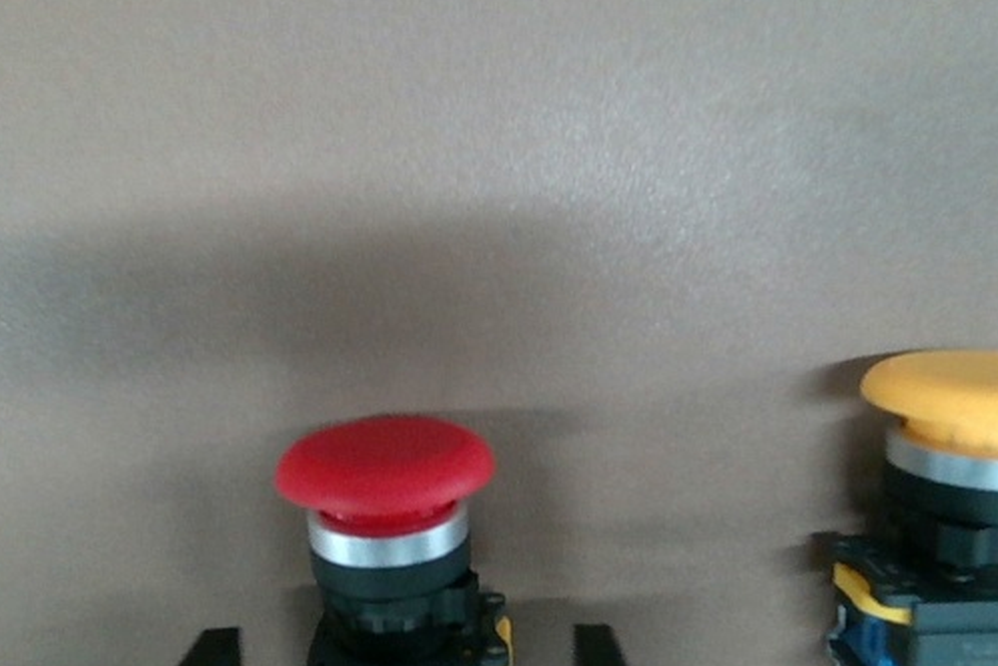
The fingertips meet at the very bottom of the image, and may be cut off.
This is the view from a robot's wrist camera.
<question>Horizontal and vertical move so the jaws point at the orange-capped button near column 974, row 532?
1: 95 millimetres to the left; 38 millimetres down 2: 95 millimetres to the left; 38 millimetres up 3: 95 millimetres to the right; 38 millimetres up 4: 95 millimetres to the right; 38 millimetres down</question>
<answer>3</answer>
